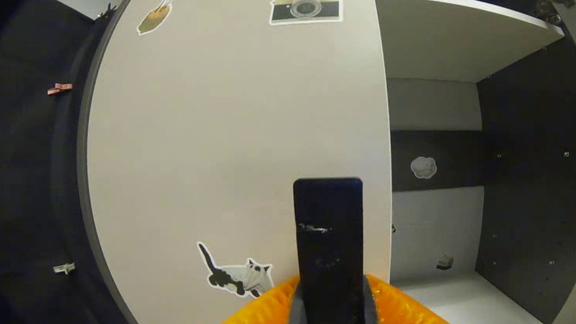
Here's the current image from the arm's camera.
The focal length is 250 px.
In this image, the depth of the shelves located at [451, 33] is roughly 0.217 metres.
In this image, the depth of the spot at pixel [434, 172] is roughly 0.413 metres.
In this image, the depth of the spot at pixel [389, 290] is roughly 0.103 metres.
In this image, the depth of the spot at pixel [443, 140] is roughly 0.407 metres.
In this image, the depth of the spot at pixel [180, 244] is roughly 0.163 metres.
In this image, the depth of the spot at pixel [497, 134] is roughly 0.329 metres.
